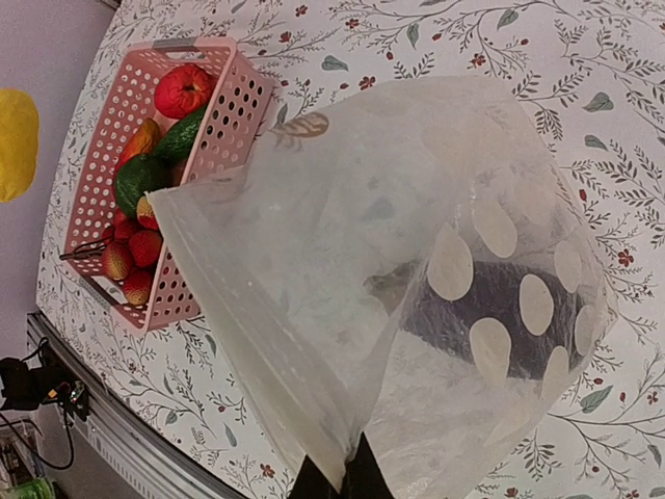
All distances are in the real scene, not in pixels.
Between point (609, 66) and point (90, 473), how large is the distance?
3.182 feet

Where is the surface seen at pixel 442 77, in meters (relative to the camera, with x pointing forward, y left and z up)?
(0.285, -0.097, 0.154)

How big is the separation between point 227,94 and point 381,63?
0.148 meters

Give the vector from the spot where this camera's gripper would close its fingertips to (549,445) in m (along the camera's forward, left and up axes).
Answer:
(0.137, -0.181, -0.116)

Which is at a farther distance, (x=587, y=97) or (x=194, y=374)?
(x=194, y=374)

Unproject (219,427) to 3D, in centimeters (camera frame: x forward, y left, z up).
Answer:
(35.5, 13.0, -20.5)

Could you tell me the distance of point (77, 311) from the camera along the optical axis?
0.483 metres

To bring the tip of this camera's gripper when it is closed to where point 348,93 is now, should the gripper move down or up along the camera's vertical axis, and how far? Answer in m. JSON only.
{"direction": "up", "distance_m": 0.200}

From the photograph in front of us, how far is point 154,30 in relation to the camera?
456 mm

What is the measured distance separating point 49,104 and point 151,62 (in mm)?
387

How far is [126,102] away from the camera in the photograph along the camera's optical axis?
37.7 cm

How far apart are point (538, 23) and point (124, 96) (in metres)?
0.477

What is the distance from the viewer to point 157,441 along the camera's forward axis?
398 mm

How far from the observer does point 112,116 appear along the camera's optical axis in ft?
1.205

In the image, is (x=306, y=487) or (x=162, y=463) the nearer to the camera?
(x=306, y=487)

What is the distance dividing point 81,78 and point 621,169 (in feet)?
2.960

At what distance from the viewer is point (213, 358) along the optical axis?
14.21 inches

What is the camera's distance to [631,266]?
0.217 m

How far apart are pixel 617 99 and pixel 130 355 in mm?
630

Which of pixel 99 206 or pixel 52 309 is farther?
pixel 52 309

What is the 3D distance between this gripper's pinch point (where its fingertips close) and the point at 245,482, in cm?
34.5

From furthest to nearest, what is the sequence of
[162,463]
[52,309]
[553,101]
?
[52,309] > [162,463] > [553,101]

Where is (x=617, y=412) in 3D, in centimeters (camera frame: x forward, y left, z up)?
(20.9, -23.9, -13.9)

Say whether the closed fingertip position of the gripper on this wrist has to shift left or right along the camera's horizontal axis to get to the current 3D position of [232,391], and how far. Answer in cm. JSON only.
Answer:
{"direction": "left", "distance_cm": 11.1}

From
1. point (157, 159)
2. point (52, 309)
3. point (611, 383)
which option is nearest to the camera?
point (611, 383)

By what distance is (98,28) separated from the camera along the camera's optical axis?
55.2 centimetres

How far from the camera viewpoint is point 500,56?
26.5 cm
